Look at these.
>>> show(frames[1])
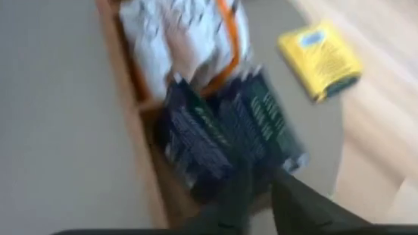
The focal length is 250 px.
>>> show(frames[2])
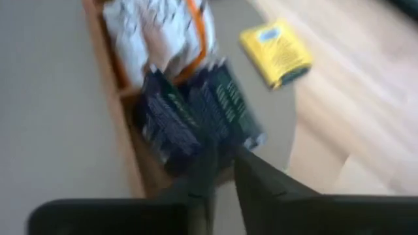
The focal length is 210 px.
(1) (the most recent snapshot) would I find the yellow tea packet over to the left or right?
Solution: right
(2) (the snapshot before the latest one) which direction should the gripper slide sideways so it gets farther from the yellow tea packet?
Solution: left
